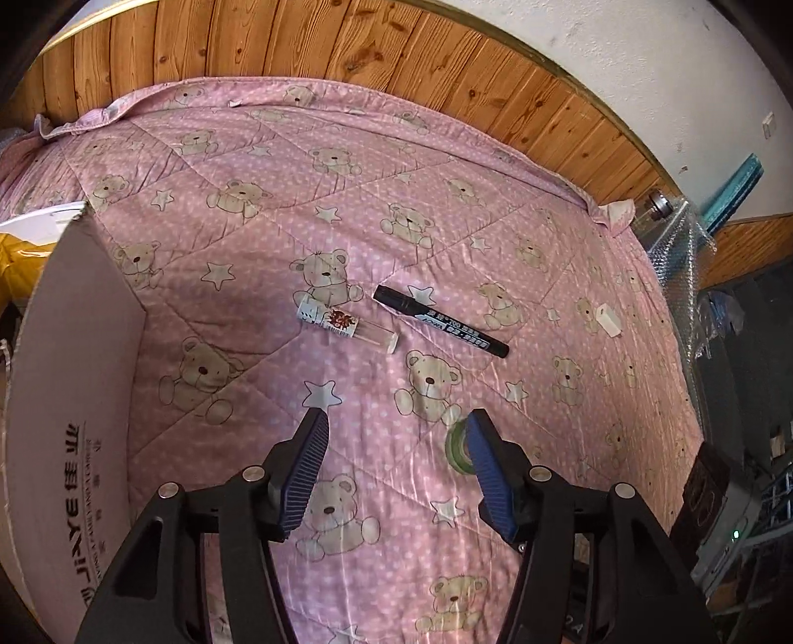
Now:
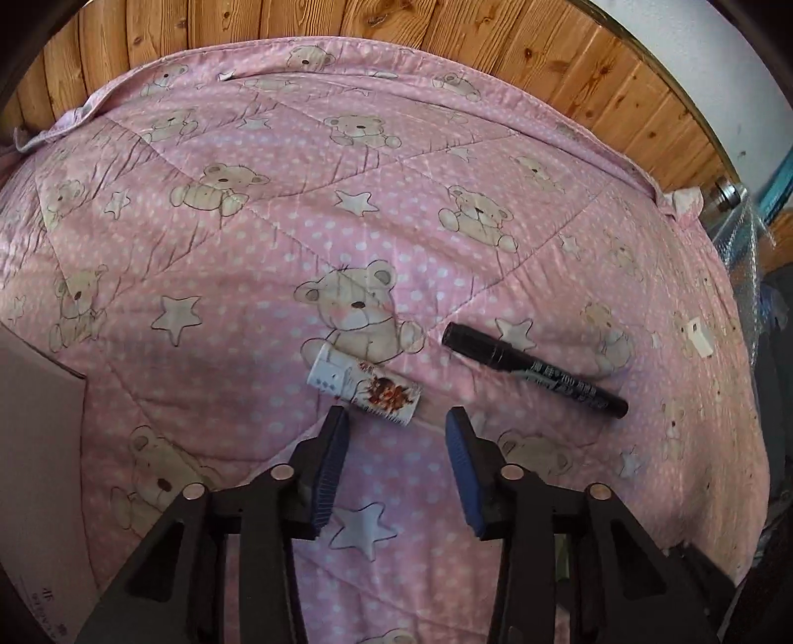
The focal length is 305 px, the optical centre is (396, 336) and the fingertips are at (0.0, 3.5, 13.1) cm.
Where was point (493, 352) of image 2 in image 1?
[402, 302]
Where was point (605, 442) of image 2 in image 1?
[492, 372]
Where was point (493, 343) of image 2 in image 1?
[402, 297]
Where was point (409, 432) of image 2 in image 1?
[352, 341]
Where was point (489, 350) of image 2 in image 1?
[399, 301]
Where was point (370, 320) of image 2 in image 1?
[332, 282]
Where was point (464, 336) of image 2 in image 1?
[384, 291]
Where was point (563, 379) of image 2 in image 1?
[451, 323]
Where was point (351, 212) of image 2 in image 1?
[324, 220]
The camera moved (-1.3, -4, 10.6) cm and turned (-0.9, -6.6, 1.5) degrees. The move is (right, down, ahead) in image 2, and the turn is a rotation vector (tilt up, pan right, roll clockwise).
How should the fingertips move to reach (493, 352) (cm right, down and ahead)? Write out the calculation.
Match in image 1: (402, 302)
Lens distortion: small
Corrected for the turn = (402, 302) rotated by (0.9, 6.6, -1.5) degrees = (436, 296)
Parallax in x = 436 - 493 = -57 px
Pixels from centre = 436 - 396 = 40 px
Depth = (focal length × move right - pixels from centre × move ahead) / parallax = (305 × (-1.3) - 40 × 10.6) / (-57) = (-396.5 - 424) / (-57) = -820.5 / (-57) = 14.4 cm
Right of the camera ≈ 4.8 cm
Down from the camera ≈ 0.8 cm
From the fingertips = (right, down, depth) - fingertips = (4.8, 0.8, 14.4) - (0.0, 3.5, 13.1) = (4.8, -2.7, 1.3) cm
Between the fingers? no
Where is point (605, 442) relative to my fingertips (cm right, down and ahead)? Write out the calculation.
Match in image 1: (492, 372)
Lens distortion: too large to triangulate
Depth by eye ≈ 14.8 cm
Right of the camera ≈ 13.0 cm
Down from the camera ≈ 6.6 cm
From the fingertips = (right, down, depth) - fingertips = (13.0, 6.6, 14.8) - (0.0, 3.5, 13.1) = (13.0, 3.1, 1.7) cm
Between the fingers? no
